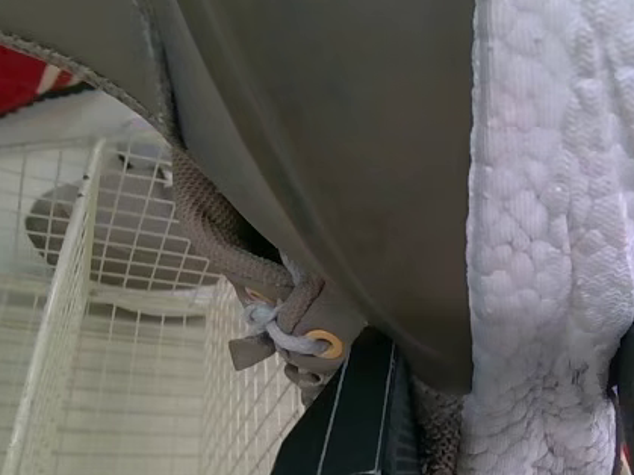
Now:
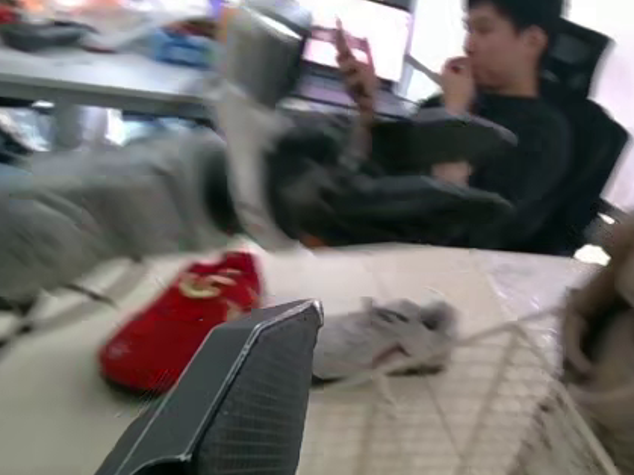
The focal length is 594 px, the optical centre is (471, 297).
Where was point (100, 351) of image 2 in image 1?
out of view
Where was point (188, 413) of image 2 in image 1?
on the gripper
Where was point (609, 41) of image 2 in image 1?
out of view
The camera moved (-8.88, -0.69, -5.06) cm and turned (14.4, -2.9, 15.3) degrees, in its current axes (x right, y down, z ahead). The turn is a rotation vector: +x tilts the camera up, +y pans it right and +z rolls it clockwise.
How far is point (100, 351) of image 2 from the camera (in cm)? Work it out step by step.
Match in image 1: out of view, so can't triangulate
Depth by eye ≈ 42.7 cm
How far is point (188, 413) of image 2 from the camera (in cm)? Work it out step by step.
Match in image 1: it moves with the camera, so can't triangulate
Depth by eye ≈ 6.5 cm
